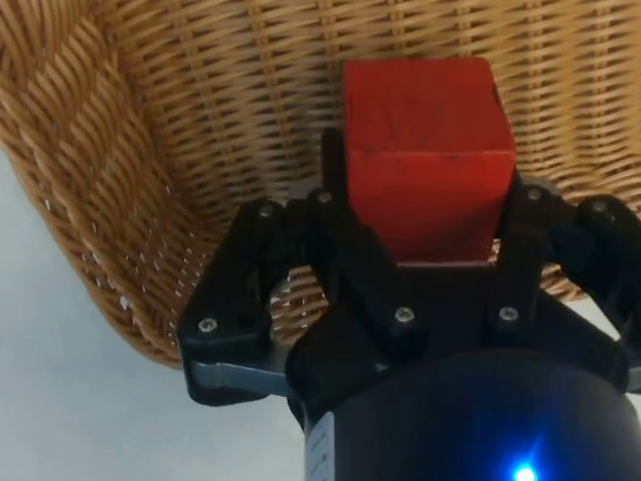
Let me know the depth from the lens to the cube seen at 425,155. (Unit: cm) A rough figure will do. Around 18 cm
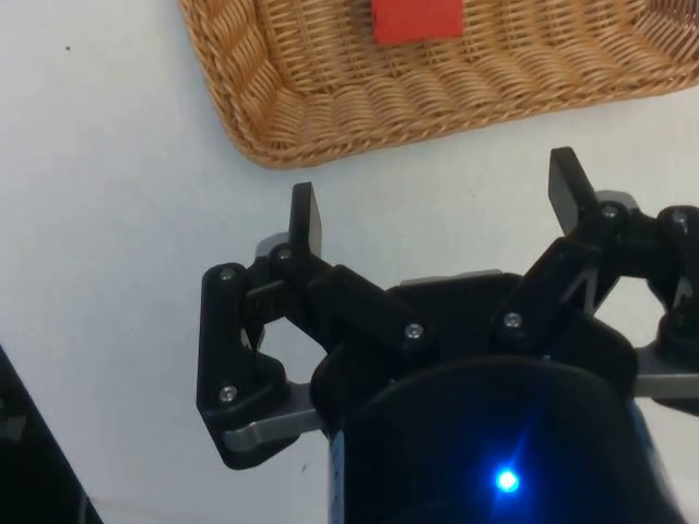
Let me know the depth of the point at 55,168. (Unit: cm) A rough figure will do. Around 49 cm
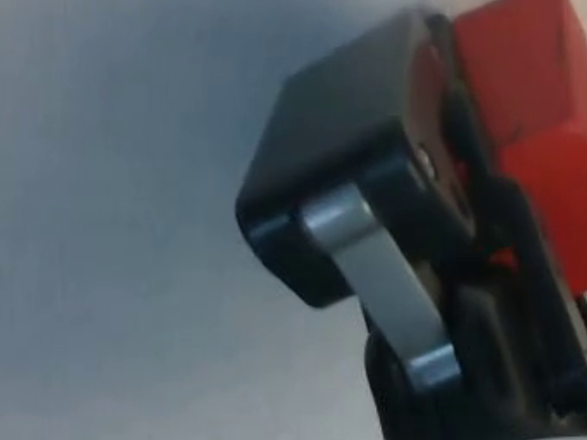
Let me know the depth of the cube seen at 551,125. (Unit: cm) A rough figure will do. Around 20 cm
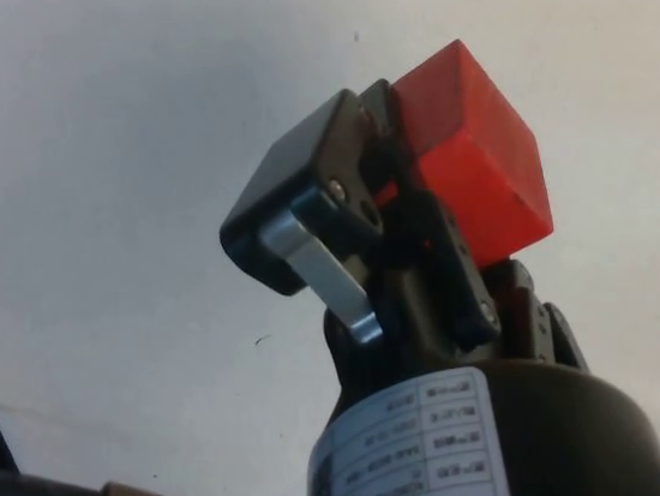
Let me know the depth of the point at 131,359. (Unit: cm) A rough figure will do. Around 56 cm
